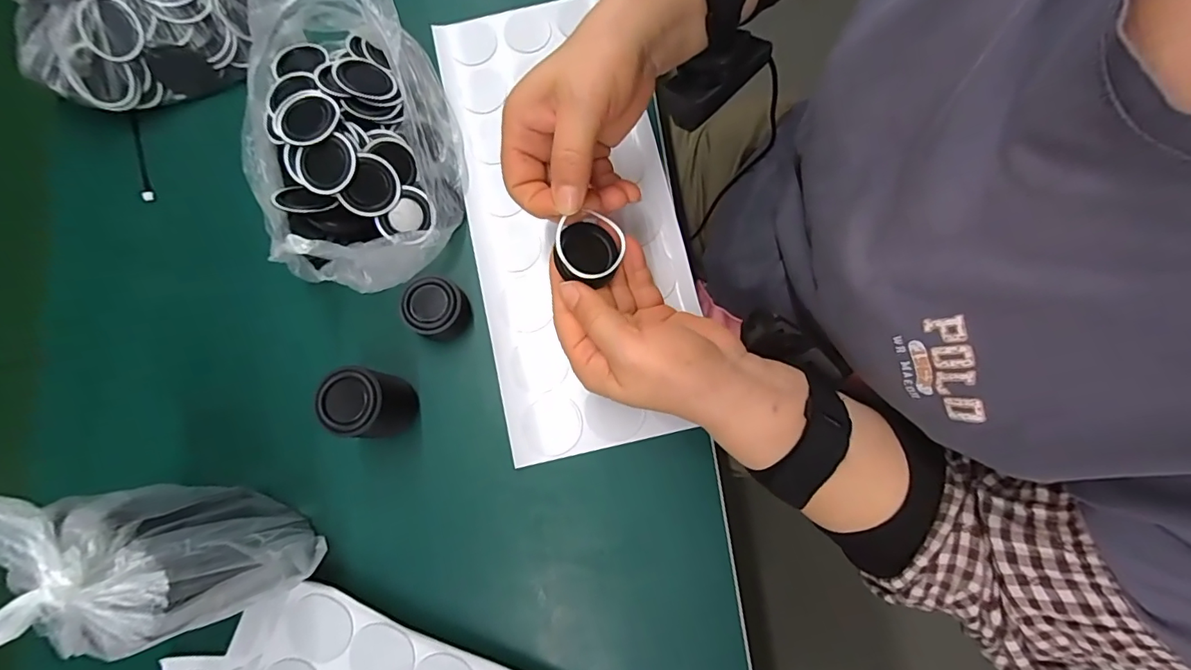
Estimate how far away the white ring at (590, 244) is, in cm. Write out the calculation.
Endpoints: (592, 211), (592, 287)
Physical span: about 4.1 cm
Span in pixels = 287 - 211 = 76 px
Focal length: about 510 px
Depth = focal length * physical span / span in pixels = 510 * 4.1 / 76 = 27.5 cm
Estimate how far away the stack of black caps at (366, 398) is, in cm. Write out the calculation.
Endpoints: (314, 403), (419, 403)
Physical span: about 6.5 cm
Span in pixels = 419 - 314 = 105 px
Depth = focal length * physical span / span in pixels = 510 * 6.5 / 105 = 31.6 cm
